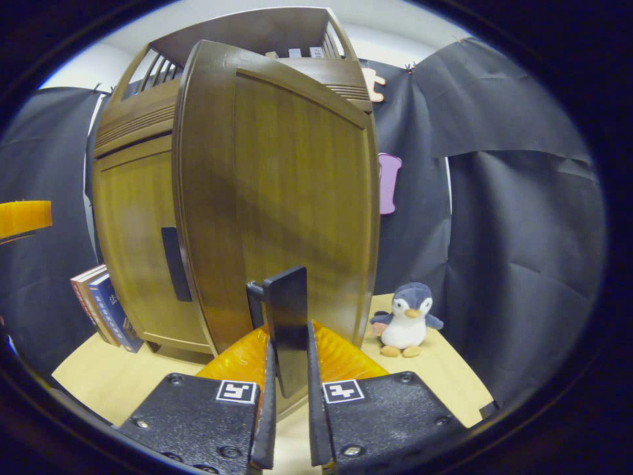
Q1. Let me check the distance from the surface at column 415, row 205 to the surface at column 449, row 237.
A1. 0.223 m

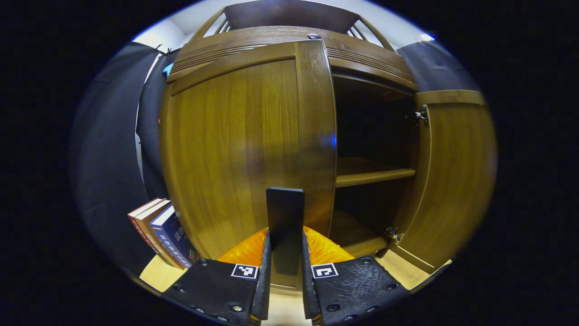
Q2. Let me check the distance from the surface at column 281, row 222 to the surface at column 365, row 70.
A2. 0.296 m

